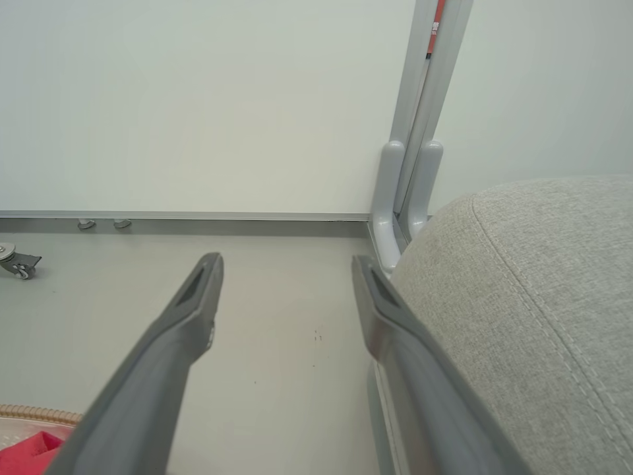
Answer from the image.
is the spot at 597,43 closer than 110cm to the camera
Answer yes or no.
Yes.
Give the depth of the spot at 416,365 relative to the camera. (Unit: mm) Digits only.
72
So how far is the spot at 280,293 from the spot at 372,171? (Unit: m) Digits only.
0.286
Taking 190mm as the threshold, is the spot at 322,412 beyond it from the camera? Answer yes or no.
Yes.
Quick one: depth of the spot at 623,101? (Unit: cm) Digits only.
56.4
